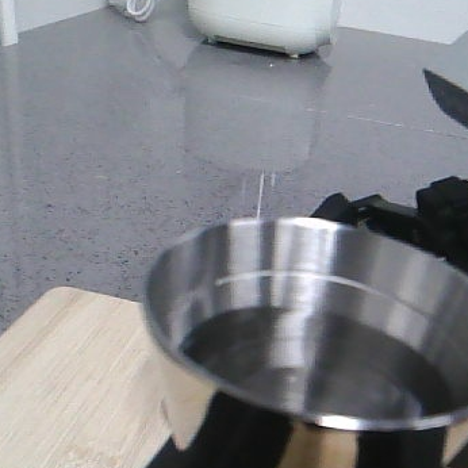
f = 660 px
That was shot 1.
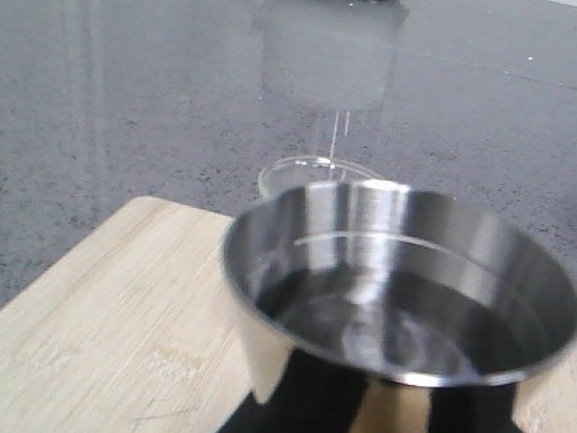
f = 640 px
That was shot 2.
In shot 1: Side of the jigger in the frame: right.
